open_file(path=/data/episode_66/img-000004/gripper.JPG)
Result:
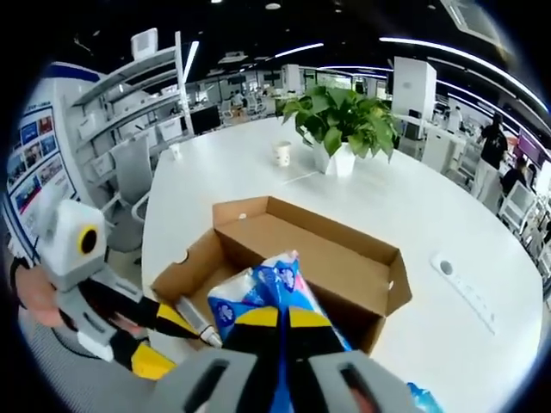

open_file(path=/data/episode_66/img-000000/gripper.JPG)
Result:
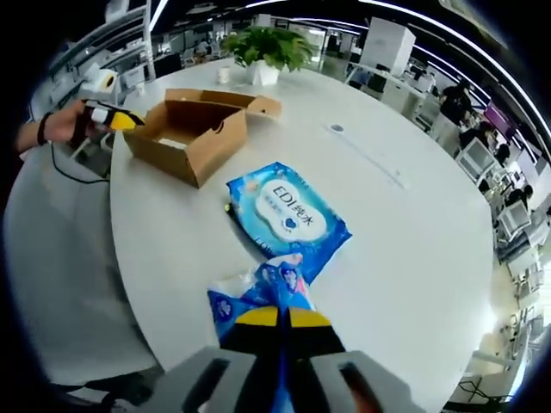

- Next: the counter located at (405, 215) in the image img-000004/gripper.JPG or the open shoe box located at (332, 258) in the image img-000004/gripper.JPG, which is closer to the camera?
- The open shoe box
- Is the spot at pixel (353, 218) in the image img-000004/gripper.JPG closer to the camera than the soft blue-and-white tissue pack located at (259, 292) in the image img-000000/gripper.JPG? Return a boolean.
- False
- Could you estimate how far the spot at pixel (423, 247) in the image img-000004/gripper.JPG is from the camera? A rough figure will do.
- 33 centimeters
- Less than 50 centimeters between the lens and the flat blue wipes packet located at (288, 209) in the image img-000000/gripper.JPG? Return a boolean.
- True
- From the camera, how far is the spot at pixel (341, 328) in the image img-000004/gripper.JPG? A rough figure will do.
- 22 centimeters
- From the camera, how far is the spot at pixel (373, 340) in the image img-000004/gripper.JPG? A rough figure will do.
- 15 centimeters
